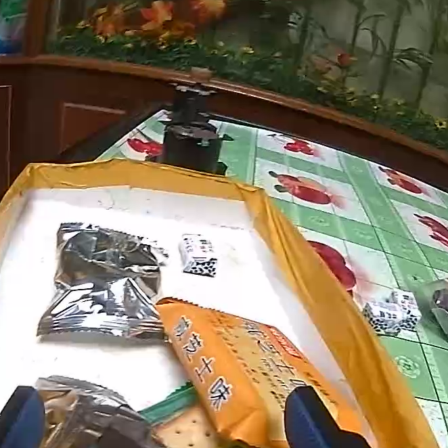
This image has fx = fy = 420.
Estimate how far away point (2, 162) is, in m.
1.433
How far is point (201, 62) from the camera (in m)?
1.246
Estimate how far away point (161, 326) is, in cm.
20.4
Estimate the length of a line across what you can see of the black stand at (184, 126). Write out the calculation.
Physical span ≈ 5.3 cm
Endpoints: (165, 124), (218, 132)
Apparent span = √((218 - 165)² + (132 - 124)²) = 54 px
